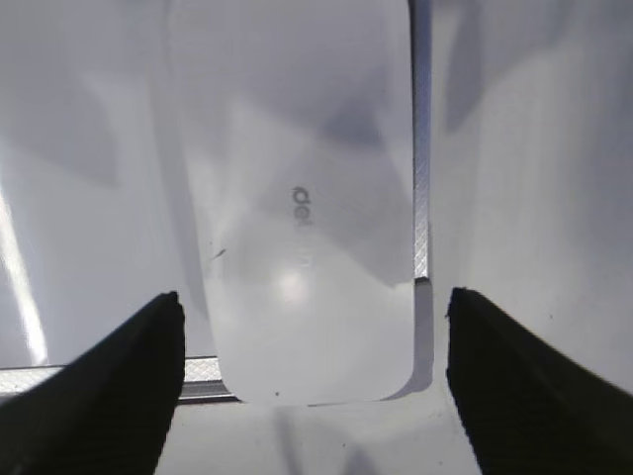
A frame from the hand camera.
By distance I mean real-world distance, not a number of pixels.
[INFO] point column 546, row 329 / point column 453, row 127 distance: 94 mm
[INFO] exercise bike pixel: not in frame
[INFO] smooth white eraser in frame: yep
